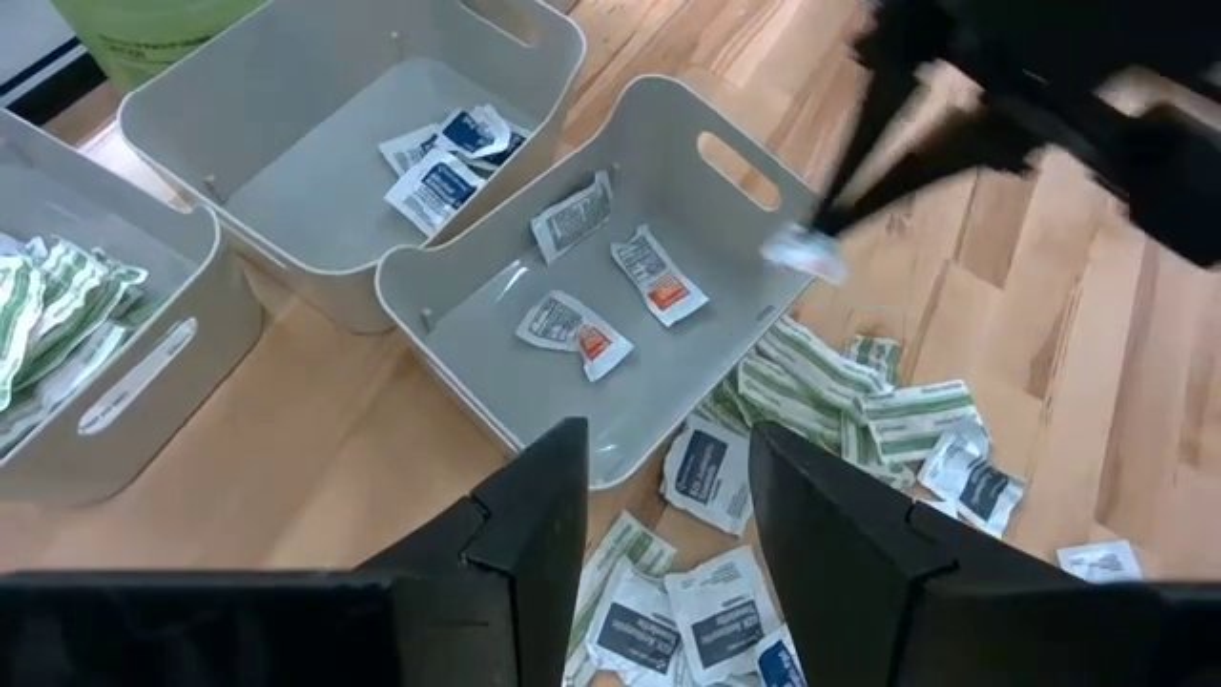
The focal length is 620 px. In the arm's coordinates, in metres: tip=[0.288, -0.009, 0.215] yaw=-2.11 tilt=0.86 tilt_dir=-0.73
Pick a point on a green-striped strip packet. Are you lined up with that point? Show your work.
Green-striped strip packet: pixel (909, 416)
Going straight down, the gripper lands at: (543, 593)
Offset right in the image ≈ 0.202 m
Offset up in the image ≈ 0.096 m
Image right, in the arm's axes = (cos(yaw), sin(yaw)) = (cos(-2.11), sin(-2.11)) = (-0.513, -0.858)
Image up, in the arm's axes = (-sin(yaw), cos(yaw)) = (0.858, -0.513)
Move = offset right × image right + offset up × image up = 0.202 × (-0.513, -0.858) + 0.096 × (0.858, -0.513) = (-0.021, -0.223) m
Goal = tip + move = (0.288, -0.009) + (-0.021, -0.223) = (0.267, -0.232) m
Length of the move = √((-0.021)² + (-0.223)²) = 0.224 m
Lined up (within 0.02 m)? 0.224 ≥ 0.02, so no
